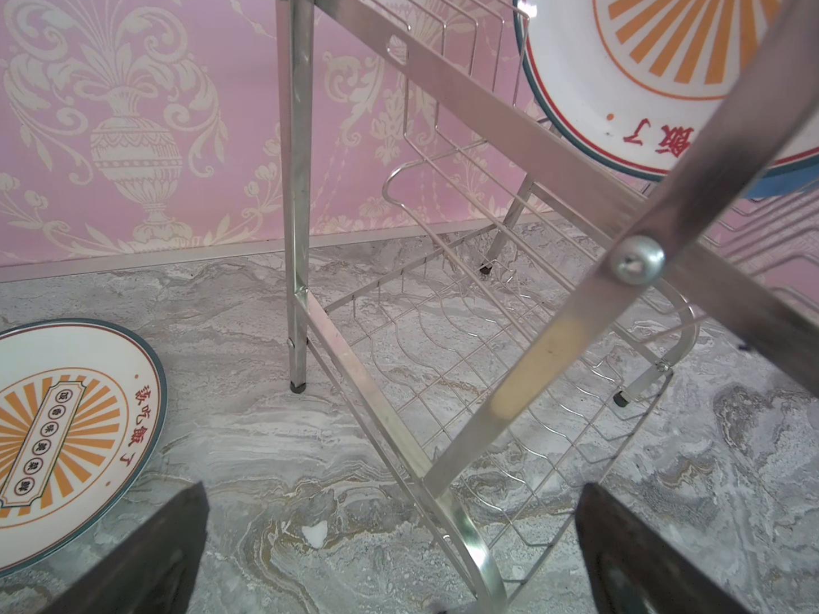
need the TCP aimed at the dish rack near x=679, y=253, camera frame up or down?
up

